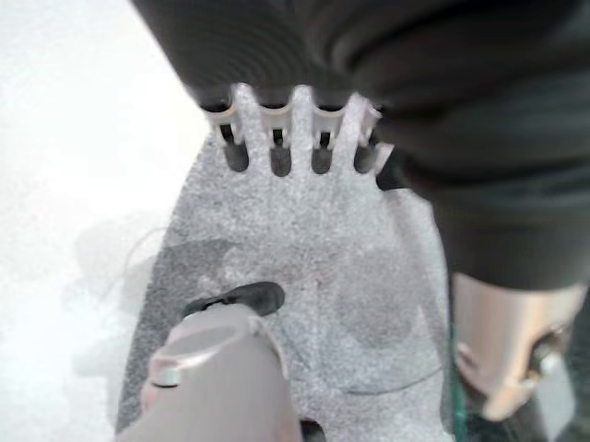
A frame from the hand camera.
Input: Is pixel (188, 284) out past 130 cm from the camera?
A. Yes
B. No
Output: B
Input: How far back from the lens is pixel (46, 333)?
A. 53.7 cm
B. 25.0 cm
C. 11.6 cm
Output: A
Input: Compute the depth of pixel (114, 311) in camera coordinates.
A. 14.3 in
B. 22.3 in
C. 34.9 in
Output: B
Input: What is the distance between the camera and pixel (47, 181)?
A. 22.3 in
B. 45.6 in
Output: A
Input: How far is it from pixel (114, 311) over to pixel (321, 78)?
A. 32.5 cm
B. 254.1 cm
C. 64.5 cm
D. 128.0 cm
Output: C
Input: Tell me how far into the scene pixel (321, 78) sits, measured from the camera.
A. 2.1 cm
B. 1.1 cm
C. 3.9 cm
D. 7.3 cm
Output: D
